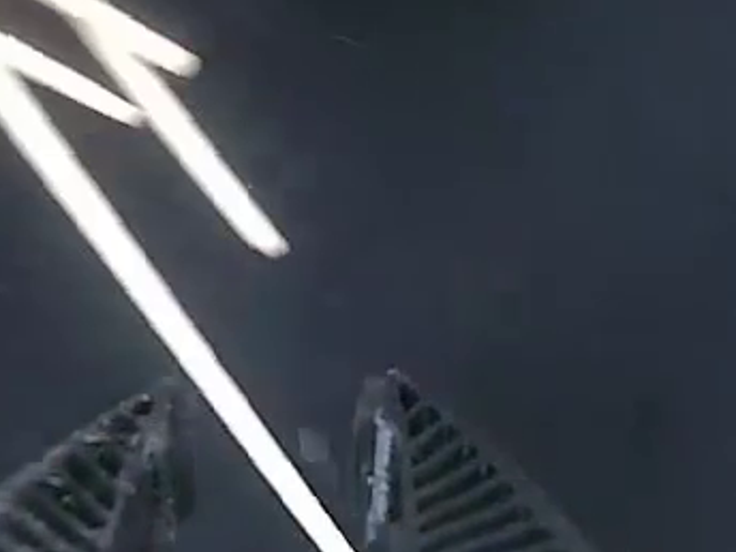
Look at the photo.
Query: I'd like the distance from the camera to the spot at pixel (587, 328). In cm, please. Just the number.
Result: 25.0
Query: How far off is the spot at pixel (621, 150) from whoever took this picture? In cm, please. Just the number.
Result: 25.6
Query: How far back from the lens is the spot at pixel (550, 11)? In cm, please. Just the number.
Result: 25.2
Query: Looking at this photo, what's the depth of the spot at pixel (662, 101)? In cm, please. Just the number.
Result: 26.0
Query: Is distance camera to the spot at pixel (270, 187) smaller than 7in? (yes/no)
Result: no
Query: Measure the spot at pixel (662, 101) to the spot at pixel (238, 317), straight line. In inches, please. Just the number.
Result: 4.9
